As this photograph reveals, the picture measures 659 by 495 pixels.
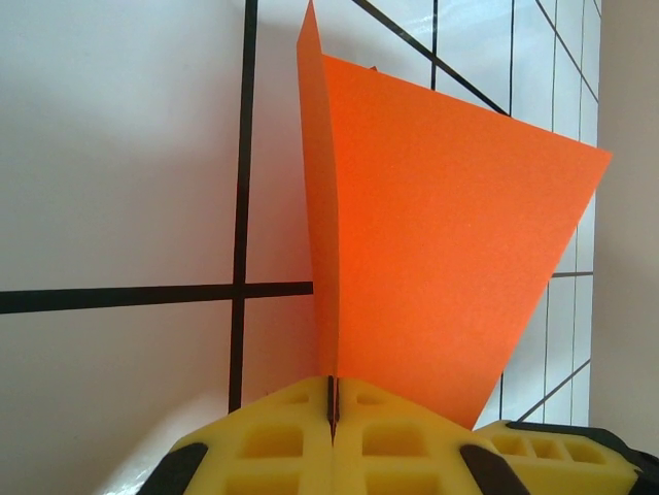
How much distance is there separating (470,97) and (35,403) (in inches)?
8.48

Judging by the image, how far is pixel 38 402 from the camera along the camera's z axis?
0.075m

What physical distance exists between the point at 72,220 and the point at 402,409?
7.3cm

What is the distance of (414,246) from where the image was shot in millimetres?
113

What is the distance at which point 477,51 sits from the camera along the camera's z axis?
0.218 m

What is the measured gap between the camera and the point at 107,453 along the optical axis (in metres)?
0.084

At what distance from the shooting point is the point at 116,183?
8.5 cm

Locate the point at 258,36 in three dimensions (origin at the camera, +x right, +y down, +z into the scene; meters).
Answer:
(-0.019, -0.058, 0.111)

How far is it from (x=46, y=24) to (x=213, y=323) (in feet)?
0.231

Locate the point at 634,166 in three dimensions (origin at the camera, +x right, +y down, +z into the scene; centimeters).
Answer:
(38.1, -10.3, 50.0)

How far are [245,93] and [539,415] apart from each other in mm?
331

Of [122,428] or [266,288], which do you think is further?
[266,288]

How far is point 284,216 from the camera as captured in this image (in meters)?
0.119

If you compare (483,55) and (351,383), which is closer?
(351,383)

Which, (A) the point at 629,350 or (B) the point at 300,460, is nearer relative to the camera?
(B) the point at 300,460

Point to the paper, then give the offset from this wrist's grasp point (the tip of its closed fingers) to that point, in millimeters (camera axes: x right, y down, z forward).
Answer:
(432, 227), offset (28, -40, 19)

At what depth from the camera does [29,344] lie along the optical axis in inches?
2.91

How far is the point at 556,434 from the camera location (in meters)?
0.143
